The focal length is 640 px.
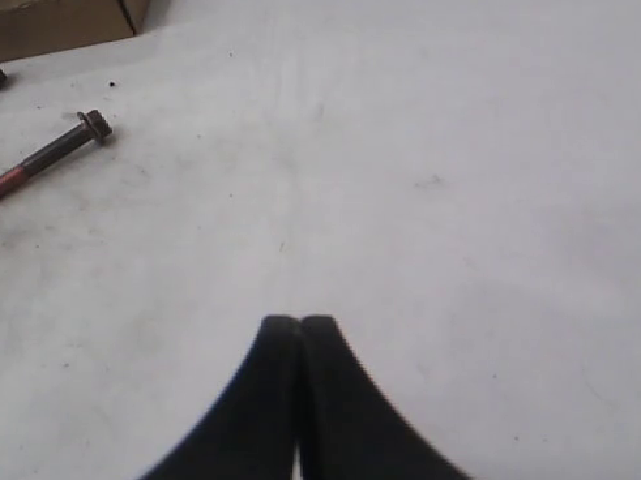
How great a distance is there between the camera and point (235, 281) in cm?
26.4

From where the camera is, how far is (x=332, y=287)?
0.253 meters

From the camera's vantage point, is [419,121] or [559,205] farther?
[419,121]

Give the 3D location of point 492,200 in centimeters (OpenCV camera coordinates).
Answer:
(7.1, -1.7, 26.4)

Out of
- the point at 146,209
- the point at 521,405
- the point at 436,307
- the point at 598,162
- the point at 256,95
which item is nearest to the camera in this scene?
the point at 521,405

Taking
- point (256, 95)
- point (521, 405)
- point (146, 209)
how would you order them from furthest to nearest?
1. point (256, 95)
2. point (146, 209)
3. point (521, 405)

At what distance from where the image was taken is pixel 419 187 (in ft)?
0.904

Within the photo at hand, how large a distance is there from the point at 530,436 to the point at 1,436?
186 mm

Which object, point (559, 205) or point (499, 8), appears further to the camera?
point (499, 8)

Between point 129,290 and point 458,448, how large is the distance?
0.145 metres

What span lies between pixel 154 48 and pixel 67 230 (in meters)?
0.139

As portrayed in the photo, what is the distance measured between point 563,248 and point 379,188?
78 millimetres

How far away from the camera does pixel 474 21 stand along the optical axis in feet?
1.109

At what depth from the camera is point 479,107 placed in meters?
0.298

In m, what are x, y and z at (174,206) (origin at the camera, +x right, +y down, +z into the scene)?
(-0.068, -0.015, 0.296)

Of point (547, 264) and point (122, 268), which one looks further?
point (122, 268)

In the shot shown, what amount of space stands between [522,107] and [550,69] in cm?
3.0

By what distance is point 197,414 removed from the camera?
232mm

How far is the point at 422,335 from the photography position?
0.768 ft

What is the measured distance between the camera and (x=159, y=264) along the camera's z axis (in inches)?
10.87

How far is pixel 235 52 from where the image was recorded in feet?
1.187

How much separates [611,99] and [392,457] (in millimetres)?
258

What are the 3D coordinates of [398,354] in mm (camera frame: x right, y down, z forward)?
(28, 40, 232)
